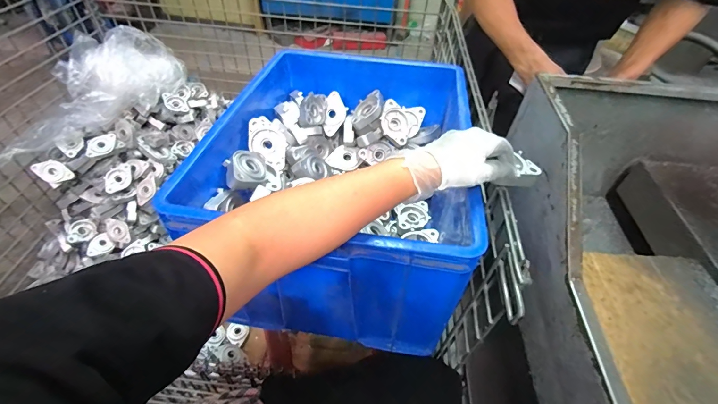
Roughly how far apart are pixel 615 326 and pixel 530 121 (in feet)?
1.042

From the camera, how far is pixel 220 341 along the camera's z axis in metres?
1.023

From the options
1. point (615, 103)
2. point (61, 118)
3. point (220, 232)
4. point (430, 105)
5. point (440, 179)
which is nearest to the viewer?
point (220, 232)

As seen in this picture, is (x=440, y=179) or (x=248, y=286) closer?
(x=248, y=286)

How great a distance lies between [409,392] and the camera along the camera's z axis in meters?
0.543

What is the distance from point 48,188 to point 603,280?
4.651 feet

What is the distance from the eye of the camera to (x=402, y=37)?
1168mm

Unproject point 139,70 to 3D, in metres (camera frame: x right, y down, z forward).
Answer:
(-0.729, -0.437, 1.161)

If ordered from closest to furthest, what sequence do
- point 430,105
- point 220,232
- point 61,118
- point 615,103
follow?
point 220,232, point 615,103, point 430,105, point 61,118

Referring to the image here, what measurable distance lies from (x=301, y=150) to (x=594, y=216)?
60.5 centimetres

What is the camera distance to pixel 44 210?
3.636ft

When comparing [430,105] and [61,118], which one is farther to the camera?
[61,118]

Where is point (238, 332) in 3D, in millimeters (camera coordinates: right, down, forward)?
(-366, 399, 1065)

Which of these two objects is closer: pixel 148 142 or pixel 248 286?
pixel 248 286

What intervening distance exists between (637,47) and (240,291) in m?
0.866

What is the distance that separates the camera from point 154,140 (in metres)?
1.176

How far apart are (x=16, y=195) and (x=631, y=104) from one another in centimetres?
151.3

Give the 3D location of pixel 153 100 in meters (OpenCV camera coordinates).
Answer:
(-0.699, -0.343, 1.185)

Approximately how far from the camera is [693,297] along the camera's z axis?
431 millimetres

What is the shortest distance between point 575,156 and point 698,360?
25.4 centimetres

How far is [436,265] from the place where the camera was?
417 mm

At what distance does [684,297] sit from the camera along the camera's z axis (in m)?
0.431

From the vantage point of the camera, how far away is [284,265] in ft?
1.149
